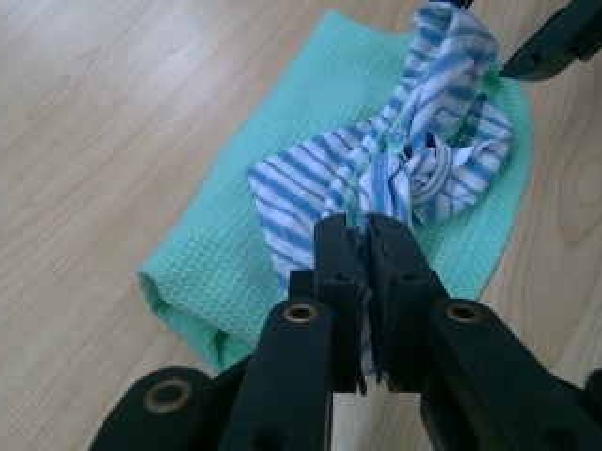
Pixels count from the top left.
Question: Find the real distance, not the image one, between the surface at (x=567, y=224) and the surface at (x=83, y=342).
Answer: A string stretched from the surface at (x=567, y=224) to the surface at (x=83, y=342) would measure 202 millimeters.

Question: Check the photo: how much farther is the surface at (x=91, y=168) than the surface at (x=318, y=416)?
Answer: Along the optical axis, the surface at (x=91, y=168) is offset behind the surface at (x=318, y=416) by 161 millimeters.

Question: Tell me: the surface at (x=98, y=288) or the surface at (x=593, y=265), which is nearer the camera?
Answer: Of the surface at (x=98, y=288) and the surface at (x=593, y=265), the shallower in depth is the surface at (x=593, y=265).

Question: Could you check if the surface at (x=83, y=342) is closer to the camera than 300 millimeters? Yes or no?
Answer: Yes

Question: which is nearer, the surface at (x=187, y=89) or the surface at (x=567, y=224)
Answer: Out of the surface at (x=187, y=89) and the surface at (x=567, y=224), closest to the camera is the surface at (x=567, y=224).

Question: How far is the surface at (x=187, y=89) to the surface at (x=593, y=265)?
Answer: The real-world distance between the surface at (x=187, y=89) and the surface at (x=593, y=265) is approximately 211 millimeters.

